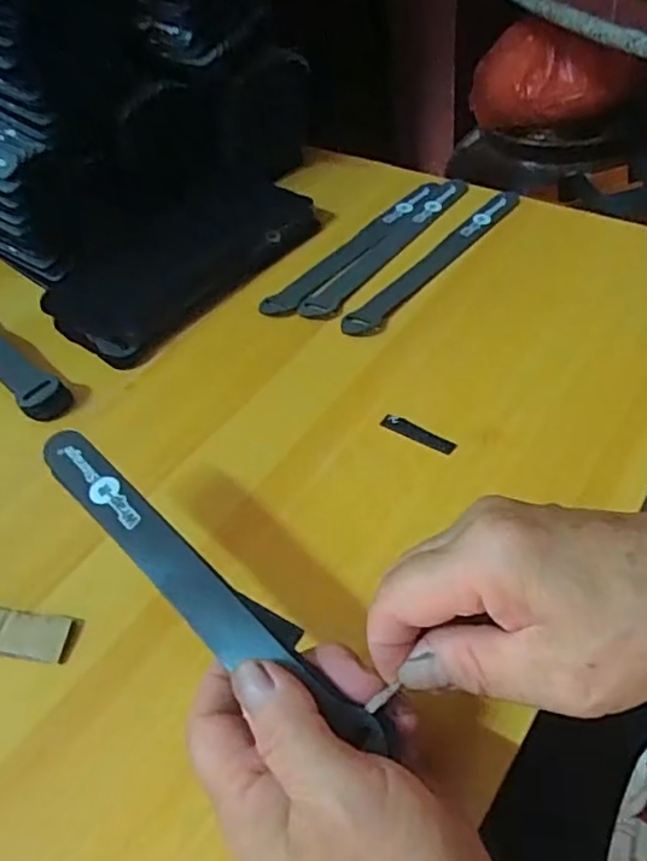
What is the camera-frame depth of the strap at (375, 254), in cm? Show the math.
Edge pixels: (307, 318), (464, 185)
Physical span across the line of sight ≈ 15.0 cm
Span in pixels = √((464 − 307)² + (318 − 185)²) = 206 px
Focal length ≈ 690 px
Depth = focal length × physical span / span in pixels = 690 × 15.0 / 206 = 50.2 cm
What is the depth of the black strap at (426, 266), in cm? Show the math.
Edge pixels: (347, 335), (518, 197)
Physical span across the line of sight ≈ 15.5 cm
Span in pixels = √((518 − 347)² + (335 − 197)²) = 220 px
Depth = focal length × physical span / span in pixels = 690 × 15.5 / 220 = 48.6 cm
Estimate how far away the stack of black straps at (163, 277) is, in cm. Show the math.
Edge pixels: (70, 341), (280, 186)
Physical span across the line of sight ≈ 18.3 cm
Span in pixels = √((280 − 70)² + (341 − 186)²) = 261 px
Depth = focal length × physical span / span in pixels = 690 × 18.3 / 261 = 48.4 cm
